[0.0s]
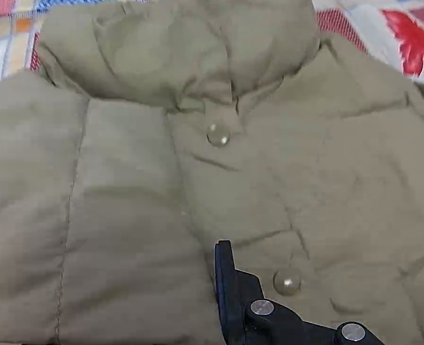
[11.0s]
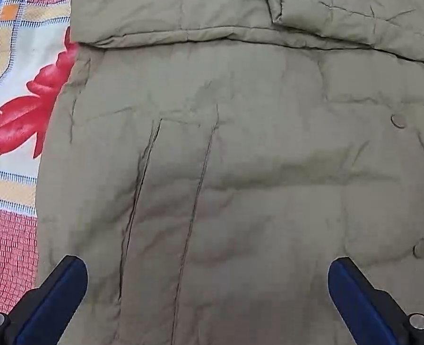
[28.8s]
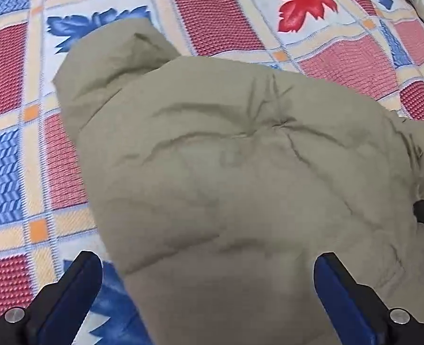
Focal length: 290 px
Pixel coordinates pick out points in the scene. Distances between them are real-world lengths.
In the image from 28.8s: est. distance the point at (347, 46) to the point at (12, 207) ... 43.0 centimeters
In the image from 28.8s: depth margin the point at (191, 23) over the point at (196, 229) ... 17.0 centimeters
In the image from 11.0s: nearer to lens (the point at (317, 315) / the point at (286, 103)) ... The point at (317, 315)
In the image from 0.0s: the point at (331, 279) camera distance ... 14.8 centimeters
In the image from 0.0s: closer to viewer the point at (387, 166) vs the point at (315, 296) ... The point at (315, 296)
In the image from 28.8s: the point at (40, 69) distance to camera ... 27.9 centimeters
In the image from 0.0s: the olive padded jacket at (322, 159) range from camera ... 18.8 centimeters
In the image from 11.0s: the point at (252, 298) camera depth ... 16.3 centimeters
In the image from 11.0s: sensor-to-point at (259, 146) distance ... 18.5 centimeters
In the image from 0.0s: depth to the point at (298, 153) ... 18.9 centimeters
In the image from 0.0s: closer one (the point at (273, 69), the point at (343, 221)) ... The point at (343, 221)
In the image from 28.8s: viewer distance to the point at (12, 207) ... 22.0 centimeters
